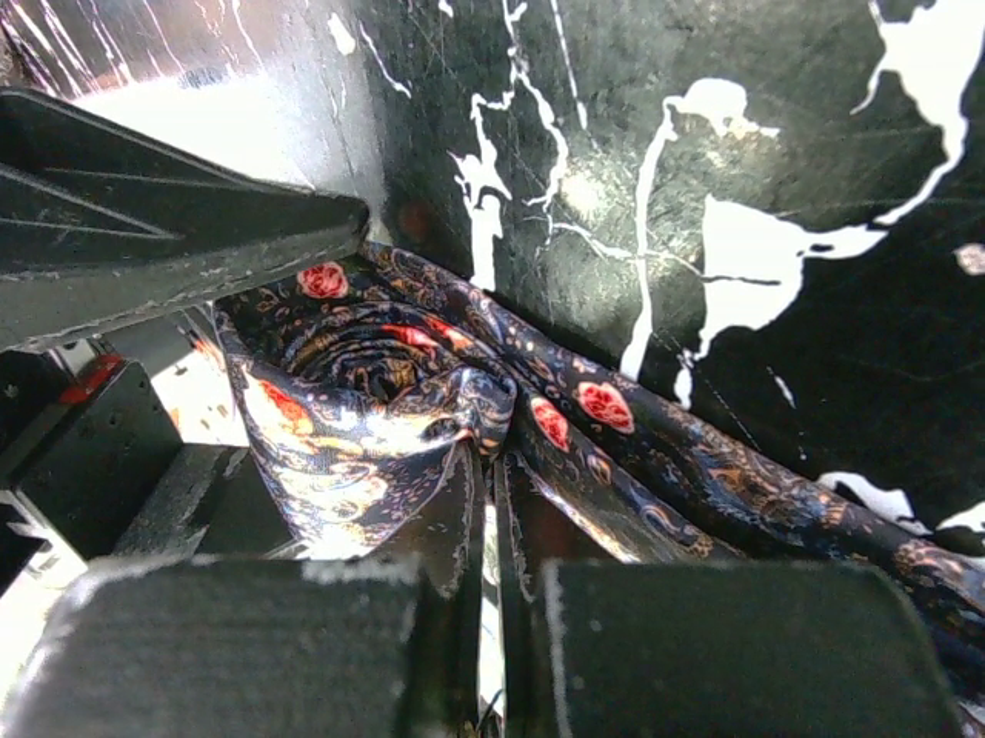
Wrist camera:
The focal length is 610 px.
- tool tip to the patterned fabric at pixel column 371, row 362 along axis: 0.011 metres
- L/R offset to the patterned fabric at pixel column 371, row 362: left: 0.027 metres
